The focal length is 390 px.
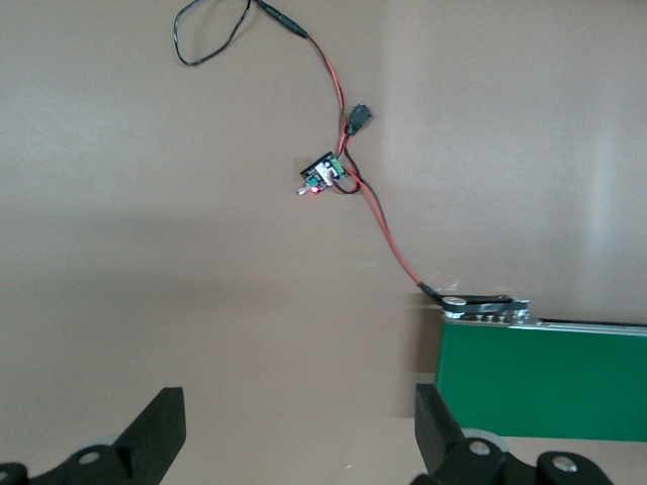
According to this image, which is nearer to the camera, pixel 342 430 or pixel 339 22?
pixel 339 22

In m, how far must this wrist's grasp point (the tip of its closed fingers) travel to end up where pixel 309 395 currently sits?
0.42

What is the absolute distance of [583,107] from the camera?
51.3cm

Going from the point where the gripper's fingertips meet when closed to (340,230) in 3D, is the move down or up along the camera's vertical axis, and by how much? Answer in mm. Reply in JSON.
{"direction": "up", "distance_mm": 84}

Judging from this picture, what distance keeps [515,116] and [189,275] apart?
0.48 m

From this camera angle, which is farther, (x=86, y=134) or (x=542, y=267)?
(x=542, y=267)

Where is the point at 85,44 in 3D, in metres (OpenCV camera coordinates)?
(-0.294, -0.246, 0.473)

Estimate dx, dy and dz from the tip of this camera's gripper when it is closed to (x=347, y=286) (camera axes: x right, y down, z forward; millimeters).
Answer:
(38, -8, 372)

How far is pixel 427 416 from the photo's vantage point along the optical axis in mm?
130

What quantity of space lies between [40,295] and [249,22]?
0.45 metres

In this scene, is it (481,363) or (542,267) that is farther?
(542,267)

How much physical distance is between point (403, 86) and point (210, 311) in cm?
39.2

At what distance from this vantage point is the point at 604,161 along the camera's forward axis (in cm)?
52.5

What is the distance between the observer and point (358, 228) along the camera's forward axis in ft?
1.72

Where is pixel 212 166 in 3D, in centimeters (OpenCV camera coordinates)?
(-14.7, -10.4, 50.4)

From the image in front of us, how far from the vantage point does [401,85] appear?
0.50 m

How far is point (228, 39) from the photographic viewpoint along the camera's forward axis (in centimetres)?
48.0

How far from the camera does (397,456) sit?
582 millimetres

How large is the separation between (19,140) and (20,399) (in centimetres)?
35.3

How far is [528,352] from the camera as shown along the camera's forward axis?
49.1 cm

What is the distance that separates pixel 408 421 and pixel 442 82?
475mm

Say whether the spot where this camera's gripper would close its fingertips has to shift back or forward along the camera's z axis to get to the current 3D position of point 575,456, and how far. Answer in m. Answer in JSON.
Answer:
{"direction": "back", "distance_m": 0.066}

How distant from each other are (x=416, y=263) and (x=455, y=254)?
56mm

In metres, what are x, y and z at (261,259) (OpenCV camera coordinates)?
(-0.088, 0.016, 0.526)

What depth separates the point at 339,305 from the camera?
0.54 meters
